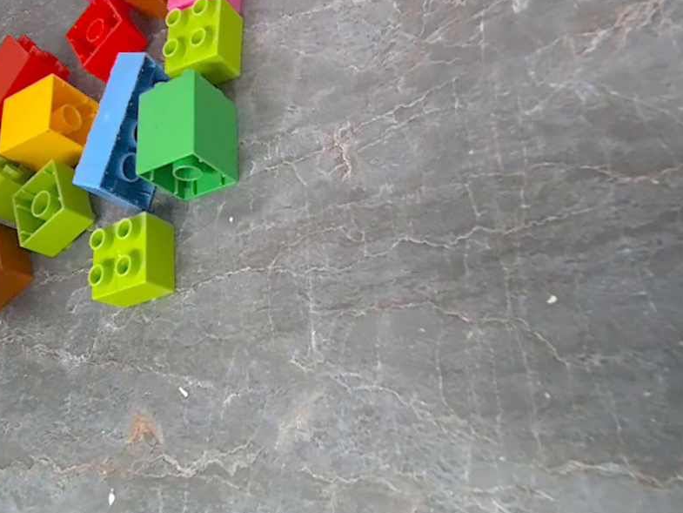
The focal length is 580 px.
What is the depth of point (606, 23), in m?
0.205
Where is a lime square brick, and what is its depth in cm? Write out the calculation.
Location: (130, 278)
Edge pixels: (93, 260), (174, 259)
Size in pixels = sqrt((174 - 93)^2 + (260 - 259)^2) = 81 px
Physical size: about 3.7 cm
Depth = focal length * physical size / size in pixels = 580 * 3.7 / 81 = 26.5 cm
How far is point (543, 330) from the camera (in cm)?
18.7
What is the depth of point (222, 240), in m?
0.261
